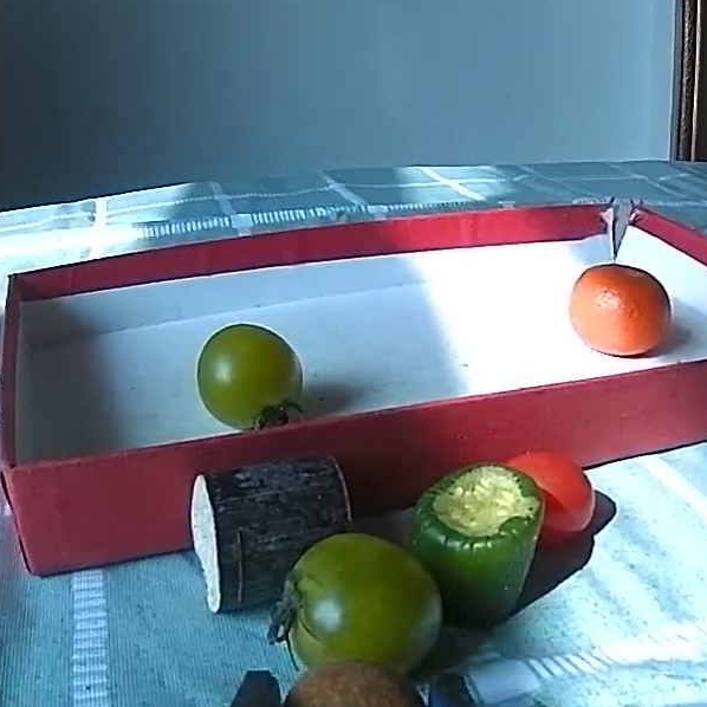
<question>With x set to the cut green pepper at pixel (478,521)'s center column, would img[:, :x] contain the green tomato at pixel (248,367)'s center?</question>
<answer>yes</answer>
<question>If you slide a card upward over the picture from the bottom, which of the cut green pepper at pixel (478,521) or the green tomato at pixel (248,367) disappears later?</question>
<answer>the green tomato</answer>
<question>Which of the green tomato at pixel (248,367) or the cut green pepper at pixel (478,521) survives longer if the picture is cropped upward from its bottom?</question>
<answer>the green tomato</answer>
